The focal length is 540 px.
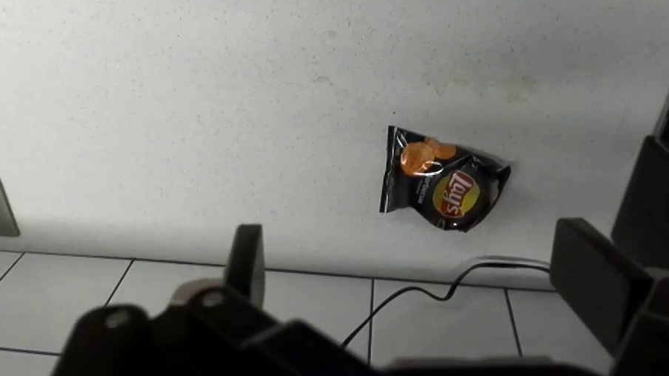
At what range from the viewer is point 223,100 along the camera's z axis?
719 mm

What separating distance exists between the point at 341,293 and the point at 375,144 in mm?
257

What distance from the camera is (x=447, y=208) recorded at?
72.7cm

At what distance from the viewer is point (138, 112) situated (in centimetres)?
74.2

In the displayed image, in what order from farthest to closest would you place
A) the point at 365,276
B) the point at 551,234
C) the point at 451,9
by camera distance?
the point at 365,276 > the point at 551,234 > the point at 451,9

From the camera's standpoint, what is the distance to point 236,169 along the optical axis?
78.0 cm

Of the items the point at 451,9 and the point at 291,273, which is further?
the point at 291,273

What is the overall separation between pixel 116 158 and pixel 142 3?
0.245m

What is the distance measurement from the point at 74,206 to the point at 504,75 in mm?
674

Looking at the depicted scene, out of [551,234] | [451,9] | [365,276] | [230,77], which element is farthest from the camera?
[365,276]

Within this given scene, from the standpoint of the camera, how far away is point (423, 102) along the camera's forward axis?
0.694 metres

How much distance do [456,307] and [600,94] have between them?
14.34 inches

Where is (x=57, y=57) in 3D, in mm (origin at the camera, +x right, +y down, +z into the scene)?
(-375, -176, 707)

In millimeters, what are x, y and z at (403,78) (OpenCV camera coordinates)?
(85, -137, 679)

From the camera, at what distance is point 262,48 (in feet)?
2.208

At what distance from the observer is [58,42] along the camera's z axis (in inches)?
27.35

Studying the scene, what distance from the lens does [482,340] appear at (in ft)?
2.565

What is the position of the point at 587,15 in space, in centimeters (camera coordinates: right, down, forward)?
(28.4, -19.5, 61.9)

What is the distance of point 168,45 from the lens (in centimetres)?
68.3

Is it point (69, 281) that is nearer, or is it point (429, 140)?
point (429, 140)

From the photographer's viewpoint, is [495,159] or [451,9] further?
[495,159]

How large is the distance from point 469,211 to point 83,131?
0.560m

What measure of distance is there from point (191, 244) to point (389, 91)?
16.45 inches
